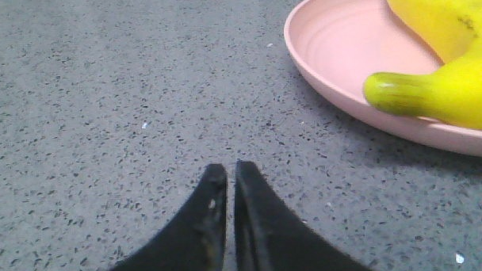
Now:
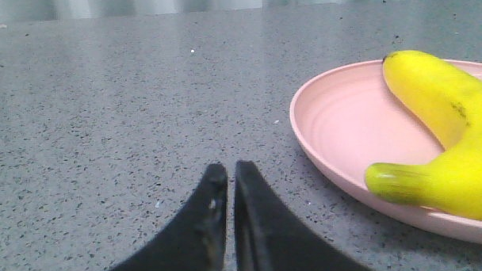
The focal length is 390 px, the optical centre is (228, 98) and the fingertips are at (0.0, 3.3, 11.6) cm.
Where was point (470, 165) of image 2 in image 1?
[477, 74]
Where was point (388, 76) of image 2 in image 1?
out of view
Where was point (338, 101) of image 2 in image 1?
[336, 22]
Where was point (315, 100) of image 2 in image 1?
[312, 20]
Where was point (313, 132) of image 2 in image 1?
[309, 52]
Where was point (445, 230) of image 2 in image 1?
[444, 143]
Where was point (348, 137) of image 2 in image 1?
[345, 57]
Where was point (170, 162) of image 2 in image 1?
[157, 85]
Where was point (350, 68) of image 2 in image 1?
out of view
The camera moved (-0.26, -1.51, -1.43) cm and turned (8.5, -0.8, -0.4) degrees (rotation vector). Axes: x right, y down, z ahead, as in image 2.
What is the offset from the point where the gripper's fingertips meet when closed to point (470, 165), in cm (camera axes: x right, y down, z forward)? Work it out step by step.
Same point in image 1: (477, 74)
Lens distortion: small
Corrected for the turn = (477, 74) rotated by (-8.5, 0.8, 0.4) degrees = (485, 134)
Parallax in y = 134 - 165 = -31 px
Pixels from centre = 134 - 98 = 36 px
Depth = (focal length · move down - pixels from centre · move ahead) / parallax = (390 · (-1.51) - 36 · (-1.43)) / (-31) = (-588.9 - (-51.48)) / (-31) = -537.42 / (-31) = 17.3 cm
Right of the camera = (x - centre x) · depth / focal length = (470 - 228) · 17.3 / 390 = 10.7 cm
Down from the camera = (y - centre y) · depth / focal length = (165 - 98) · 17.3 / 390 = 3.0 cm
From the fingertips = (right, down, depth) - fingertips = (10.7, 3.0, 17.3) - (0.0, 3.3, 11.6) = (10.7, -0.3, 5.7) cm
Would the fingertips close on that exact spot? no
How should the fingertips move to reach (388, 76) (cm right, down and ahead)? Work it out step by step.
Same point in image 1: out of view, so can't triangulate
Depth ≈ 30.7 cm
Right of the camera = (x - centre x) · depth / focal length = (388 - 228) · 30.7 / 390 = 12.6 cm
Down from the camera = (y - centre y) · depth / focal length = (76 - 98) · 30.7 / 390 = -1.7 cm
From the fingertips = (right, down, depth) - fingertips = (12.6, -1.7, 30.7) - (0.0, 3.3, 11.6) = (12.6, -5.0, 19.1) cm
Would the fingertips close on that exact spot? no
